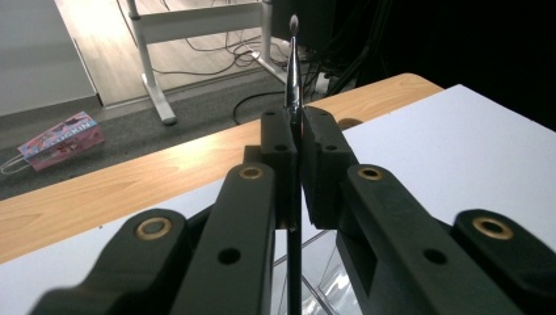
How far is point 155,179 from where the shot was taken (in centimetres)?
33.6

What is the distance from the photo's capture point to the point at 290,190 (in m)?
0.090

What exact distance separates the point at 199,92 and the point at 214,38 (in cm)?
78.8

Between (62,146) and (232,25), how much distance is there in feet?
3.447

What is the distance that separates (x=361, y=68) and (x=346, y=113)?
114.5 centimetres

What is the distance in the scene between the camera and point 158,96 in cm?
150.3

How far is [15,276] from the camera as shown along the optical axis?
0.225 meters

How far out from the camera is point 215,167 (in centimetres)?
36.0

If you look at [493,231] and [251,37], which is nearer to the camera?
[493,231]

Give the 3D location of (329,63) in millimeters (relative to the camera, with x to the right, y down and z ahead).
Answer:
(340, -619, 1872)

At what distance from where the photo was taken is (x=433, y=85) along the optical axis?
55.2cm

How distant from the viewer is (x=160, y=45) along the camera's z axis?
2.056 metres

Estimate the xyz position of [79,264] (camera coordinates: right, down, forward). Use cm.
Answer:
(-16.6, 8.9, 23.6)

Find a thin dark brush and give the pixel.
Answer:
(293, 72)

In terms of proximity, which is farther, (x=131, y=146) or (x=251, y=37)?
(x=251, y=37)

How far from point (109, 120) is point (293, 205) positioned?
1566 mm

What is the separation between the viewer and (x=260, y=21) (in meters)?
1.700

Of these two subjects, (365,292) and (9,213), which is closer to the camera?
(365,292)
